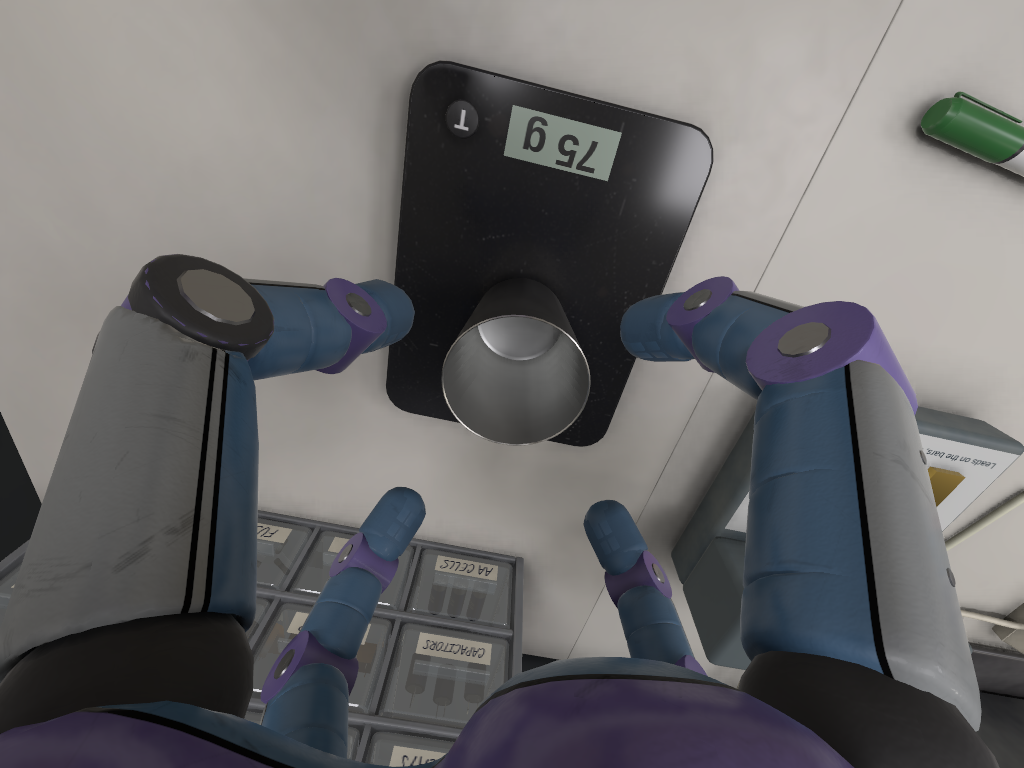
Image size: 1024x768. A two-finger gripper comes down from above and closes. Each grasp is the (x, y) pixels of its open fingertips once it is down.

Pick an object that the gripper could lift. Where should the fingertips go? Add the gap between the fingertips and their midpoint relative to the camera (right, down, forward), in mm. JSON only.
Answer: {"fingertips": [[434, 352], [600, 363]], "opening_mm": 90, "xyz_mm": [3, -14, 227]}

